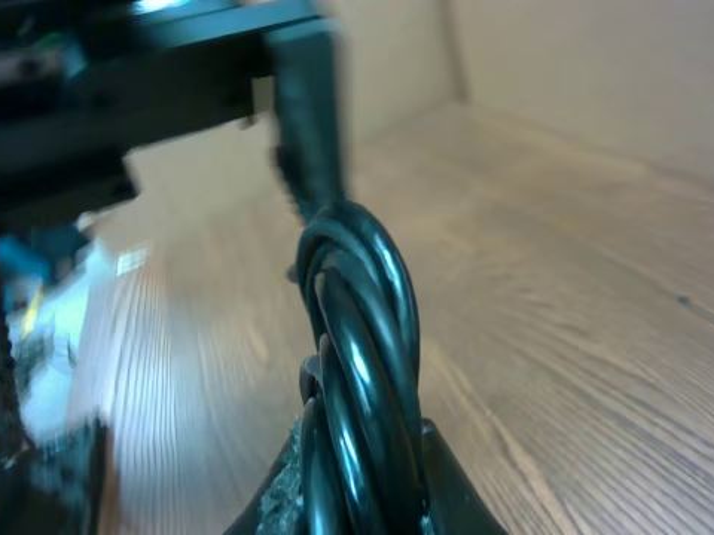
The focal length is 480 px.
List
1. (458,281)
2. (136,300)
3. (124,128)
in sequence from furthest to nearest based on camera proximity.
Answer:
(136,300)
(458,281)
(124,128)

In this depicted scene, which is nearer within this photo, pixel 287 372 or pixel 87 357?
pixel 287 372

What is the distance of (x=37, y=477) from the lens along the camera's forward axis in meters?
0.458

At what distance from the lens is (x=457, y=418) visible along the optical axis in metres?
0.421

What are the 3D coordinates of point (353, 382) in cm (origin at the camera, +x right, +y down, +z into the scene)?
(0.0, 1.8, 7.4)

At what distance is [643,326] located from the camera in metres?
0.424

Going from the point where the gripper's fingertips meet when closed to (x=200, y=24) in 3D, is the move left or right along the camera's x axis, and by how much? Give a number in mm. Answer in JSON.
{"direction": "left", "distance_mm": 47}

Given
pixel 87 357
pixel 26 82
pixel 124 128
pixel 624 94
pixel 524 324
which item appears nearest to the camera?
pixel 26 82

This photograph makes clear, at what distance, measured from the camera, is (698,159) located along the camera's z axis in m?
0.538

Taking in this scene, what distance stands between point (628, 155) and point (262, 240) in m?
0.566

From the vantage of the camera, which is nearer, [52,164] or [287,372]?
[52,164]

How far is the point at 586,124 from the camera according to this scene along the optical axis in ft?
2.249

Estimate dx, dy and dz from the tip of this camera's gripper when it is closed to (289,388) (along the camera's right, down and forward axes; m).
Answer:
(-0.077, 0.096, 0.429)

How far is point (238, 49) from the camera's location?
5.39 inches

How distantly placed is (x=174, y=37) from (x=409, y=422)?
0.379ft

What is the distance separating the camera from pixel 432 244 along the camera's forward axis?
2.080 ft

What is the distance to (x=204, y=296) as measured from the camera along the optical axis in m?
0.736

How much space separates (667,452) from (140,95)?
0.392 m

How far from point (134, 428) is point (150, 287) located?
0.309 m

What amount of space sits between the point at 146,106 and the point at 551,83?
0.715 m

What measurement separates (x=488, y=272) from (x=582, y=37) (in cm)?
34.9

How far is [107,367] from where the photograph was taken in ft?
2.226

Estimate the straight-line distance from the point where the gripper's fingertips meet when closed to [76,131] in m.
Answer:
0.127

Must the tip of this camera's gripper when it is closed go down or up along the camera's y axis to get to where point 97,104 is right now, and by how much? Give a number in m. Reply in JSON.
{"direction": "up", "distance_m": 0.080}

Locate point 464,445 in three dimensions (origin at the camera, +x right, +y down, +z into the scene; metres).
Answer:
(0.090, 0.149, 0.399)

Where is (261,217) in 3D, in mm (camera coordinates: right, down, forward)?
(-172, -90, 882)
